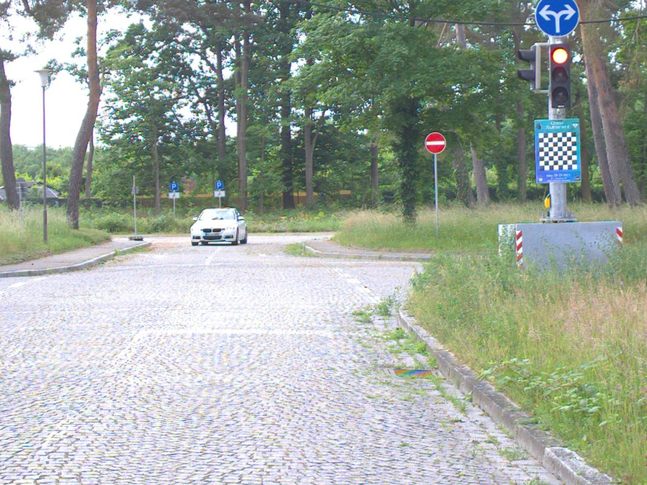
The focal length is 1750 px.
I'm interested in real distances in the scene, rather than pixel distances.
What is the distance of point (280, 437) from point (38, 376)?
14.0 feet

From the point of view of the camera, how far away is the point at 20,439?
36.0 feet

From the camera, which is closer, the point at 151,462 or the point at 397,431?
the point at 151,462

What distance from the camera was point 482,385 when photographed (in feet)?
48.2

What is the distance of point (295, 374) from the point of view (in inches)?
607

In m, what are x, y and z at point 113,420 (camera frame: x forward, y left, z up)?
(11.90, 1.43, -1.20)

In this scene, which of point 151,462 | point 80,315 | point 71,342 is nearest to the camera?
point 151,462

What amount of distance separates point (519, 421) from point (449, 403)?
1778mm

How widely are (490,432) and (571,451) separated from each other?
66.1 inches

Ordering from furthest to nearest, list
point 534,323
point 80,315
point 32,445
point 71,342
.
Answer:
point 80,315 > point 71,342 > point 534,323 > point 32,445

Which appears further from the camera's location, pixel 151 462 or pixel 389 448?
pixel 389 448

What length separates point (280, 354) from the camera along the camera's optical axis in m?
17.3

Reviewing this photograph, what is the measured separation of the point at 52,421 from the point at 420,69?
1589 inches

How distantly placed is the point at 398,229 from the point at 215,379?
39.6 m

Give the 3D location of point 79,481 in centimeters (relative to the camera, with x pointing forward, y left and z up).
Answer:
(944, 131, -128)

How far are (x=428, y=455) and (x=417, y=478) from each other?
872mm

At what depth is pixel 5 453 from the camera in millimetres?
10533

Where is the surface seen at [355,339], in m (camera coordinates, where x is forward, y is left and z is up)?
(19.50, -0.35, -1.07)

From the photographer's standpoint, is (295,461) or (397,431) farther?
(397,431)

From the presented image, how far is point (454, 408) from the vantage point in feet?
45.0

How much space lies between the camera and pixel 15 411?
12.5 metres

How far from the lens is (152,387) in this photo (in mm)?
14086

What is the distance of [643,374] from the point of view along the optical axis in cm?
1091
